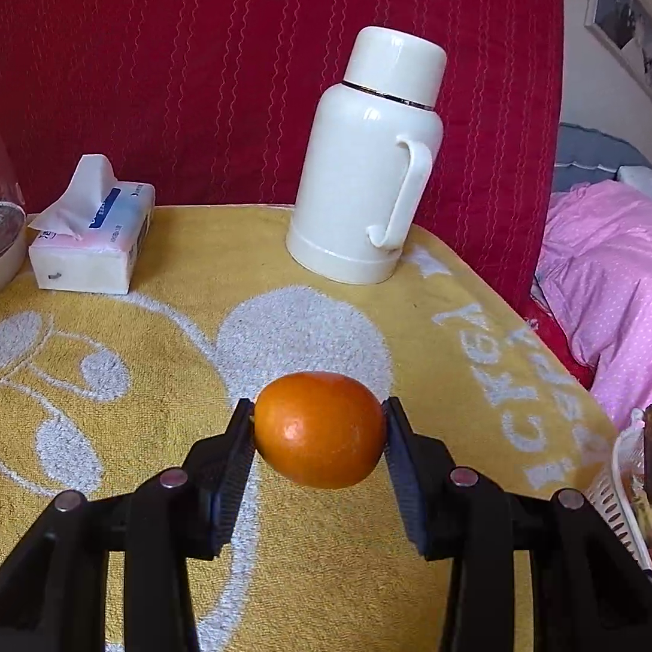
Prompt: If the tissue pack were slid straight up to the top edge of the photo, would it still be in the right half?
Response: No.

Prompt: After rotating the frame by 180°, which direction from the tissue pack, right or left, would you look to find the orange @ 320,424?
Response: Left.

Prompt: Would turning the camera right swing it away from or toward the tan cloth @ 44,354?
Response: Away from.

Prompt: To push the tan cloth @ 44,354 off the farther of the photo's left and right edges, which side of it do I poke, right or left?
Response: Left.

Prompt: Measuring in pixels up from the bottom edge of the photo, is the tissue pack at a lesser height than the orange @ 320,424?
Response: No.

